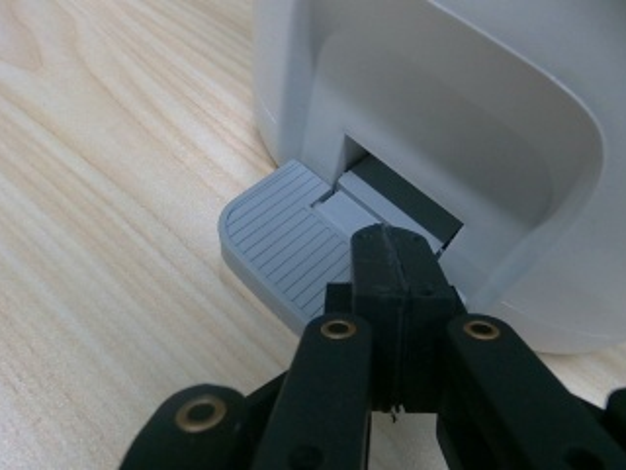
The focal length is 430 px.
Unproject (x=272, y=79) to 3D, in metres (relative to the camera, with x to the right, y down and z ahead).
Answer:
(-0.011, -0.043, 0.119)

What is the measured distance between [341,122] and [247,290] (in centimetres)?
5.3

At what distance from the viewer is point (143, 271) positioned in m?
0.119

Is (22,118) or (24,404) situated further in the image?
(22,118)

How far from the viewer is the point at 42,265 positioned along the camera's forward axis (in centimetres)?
11.6

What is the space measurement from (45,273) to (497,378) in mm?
111

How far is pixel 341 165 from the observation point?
0.409ft

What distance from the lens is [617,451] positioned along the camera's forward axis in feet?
0.140

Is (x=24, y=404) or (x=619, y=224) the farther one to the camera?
(x=24, y=404)

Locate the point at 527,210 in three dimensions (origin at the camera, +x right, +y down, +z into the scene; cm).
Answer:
(4.5, -0.5, 8.5)

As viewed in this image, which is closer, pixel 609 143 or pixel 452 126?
pixel 609 143

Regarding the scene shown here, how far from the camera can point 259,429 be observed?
2.44 inches

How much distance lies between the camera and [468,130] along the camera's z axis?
84 mm

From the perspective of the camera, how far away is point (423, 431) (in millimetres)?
100

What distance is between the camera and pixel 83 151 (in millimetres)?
141

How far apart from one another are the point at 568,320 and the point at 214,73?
156 mm

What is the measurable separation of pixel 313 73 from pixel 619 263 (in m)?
0.081

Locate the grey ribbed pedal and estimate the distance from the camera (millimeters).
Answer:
(276,239), 118 millimeters
